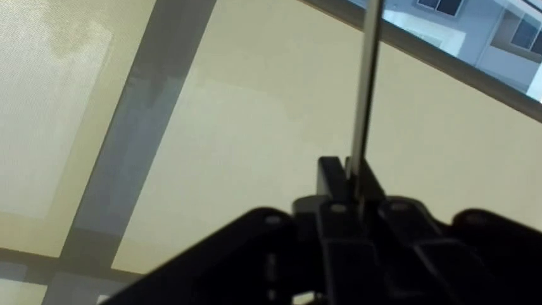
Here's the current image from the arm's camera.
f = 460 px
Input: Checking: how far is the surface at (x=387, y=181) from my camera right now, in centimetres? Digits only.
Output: 100
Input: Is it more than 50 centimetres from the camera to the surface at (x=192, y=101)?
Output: Yes
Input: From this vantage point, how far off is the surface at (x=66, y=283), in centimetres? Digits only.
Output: 83
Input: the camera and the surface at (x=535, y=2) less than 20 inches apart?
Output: No
